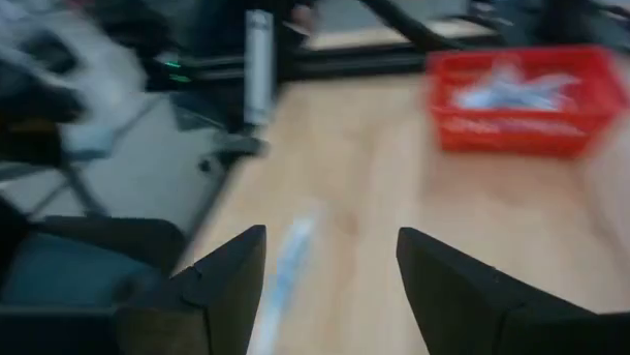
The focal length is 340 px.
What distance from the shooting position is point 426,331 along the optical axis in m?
0.087

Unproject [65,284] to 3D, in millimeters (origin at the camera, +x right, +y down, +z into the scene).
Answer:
(-368, 157, 481)

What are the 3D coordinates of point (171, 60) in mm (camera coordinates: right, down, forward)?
(-246, -201, 570)

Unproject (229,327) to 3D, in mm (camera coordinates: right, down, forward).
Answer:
(-18, 32, 71)

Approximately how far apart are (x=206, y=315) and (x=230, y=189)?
0.308 m

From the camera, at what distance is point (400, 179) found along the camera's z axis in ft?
1.056

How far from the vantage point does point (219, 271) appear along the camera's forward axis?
72 mm

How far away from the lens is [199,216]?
337 millimetres

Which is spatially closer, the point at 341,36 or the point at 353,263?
the point at 353,263

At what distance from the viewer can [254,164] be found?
38.4 centimetres

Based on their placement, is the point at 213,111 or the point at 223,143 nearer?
the point at 223,143

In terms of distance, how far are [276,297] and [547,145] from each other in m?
0.267

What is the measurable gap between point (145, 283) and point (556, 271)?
0.309 metres

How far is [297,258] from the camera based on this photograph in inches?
10.93

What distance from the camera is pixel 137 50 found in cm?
54.5

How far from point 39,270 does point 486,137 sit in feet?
2.198

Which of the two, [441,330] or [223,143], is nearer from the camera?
[441,330]

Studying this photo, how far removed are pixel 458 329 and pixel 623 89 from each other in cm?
30.5

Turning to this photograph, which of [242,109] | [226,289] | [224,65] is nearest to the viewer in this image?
[226,289]

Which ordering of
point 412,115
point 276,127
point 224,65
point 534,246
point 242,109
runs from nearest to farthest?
point 534,246 < point 412,115 < point 276,127 < point 242,109 < point 224,65

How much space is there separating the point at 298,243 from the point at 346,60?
32.1 cm

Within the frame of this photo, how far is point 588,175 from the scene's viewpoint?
0.931 ft

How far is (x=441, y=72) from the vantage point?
14.47 inches
